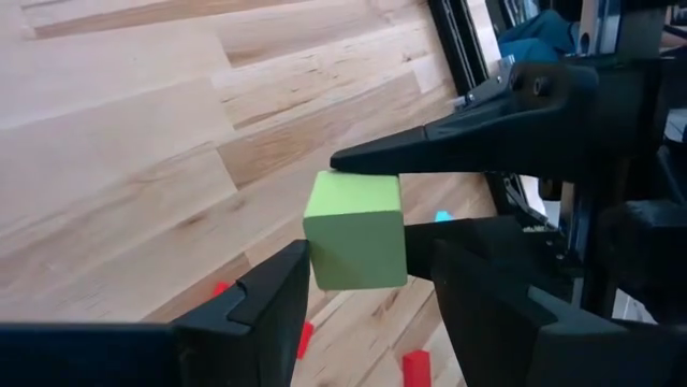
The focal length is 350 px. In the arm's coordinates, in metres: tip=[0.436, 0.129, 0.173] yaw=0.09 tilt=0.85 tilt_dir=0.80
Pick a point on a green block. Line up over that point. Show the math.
Green block: at (355, 231)
Spot straight below the gripper: (369, 257)
Error right in the picture: about -0.005 m
Error up in the picture: about 0.008 m
Picture right, in the arm's axes = (cos(yaw), sin(yaw)) = (cos(0.09), sin(0.09)) = (0.996, 0.090)
Picture up, in the arm's axes = (-sin(yaw), cos(yaw)) = (-0.090, 0.996)
Move = error right * picture right + error up * picture up = -0.005 * (0.996, 0.090) + 0.008 * (-0.090, 0.996) = (-0.006, 0.008) m
Target = tip + move = (0.436, 0.129) + (-0.006, 0.008) = (0.430, 0.137) m
Distance to move = sqrt((-0.006)^2 + 0.008^2) = 0.010 m
Lined up before moving (within 0.02 m)? 0.010 < 0.02, so yes
